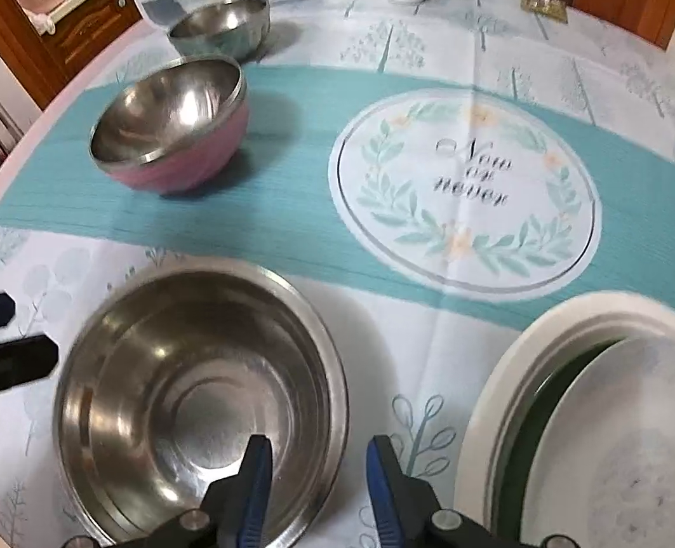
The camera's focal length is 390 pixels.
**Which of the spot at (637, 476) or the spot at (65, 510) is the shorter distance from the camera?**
spot at (637, 476)

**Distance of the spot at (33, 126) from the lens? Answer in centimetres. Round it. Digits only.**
41

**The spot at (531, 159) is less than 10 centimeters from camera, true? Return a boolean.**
False

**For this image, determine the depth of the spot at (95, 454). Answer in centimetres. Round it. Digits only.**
16

